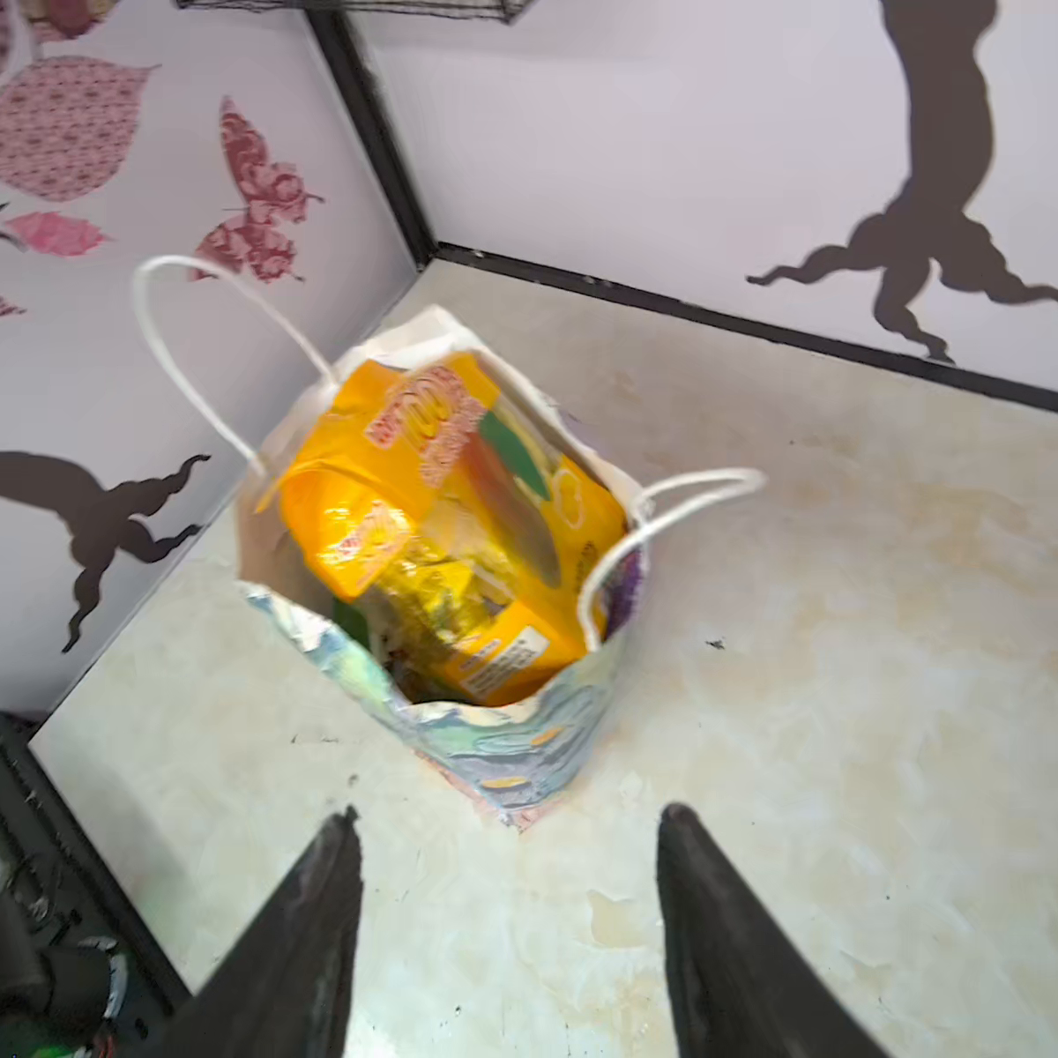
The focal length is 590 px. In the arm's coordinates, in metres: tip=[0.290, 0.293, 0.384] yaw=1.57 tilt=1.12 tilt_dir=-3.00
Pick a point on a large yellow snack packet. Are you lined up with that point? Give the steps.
Large yellow snack packet: pixel (450, 523)
Where the gripper would land, going straight down: (653, 933)
Gap right in the image ~ -0.048 m
Gap up in the image ~ 0.129 m
Image right, in the arm's axes = (cos(yaw), sin(yaw)) = (cos(1.57), sin(1.57)) = (0.001, 1.000)
Image up, in the arm's axes = (-sin(yaw), cos(yaw)) = (-1.000, 0.001)
Move = gap right * image right + gap up * image up = -0.048 * (0.001, 1.000) + 0.129 * (-1.000, 0.001) = (-0.129, -0.048) m
Target = tip + move = (0.290, 0.293) + (-0.129, -0.048) = (0.161, 0.245) m
Length of the move = sqrt((-0.129)**2 + (-0.048)**2) = 0.138 m
Lined up (within 0.02 m)? 0.138 >= 0.02, so no
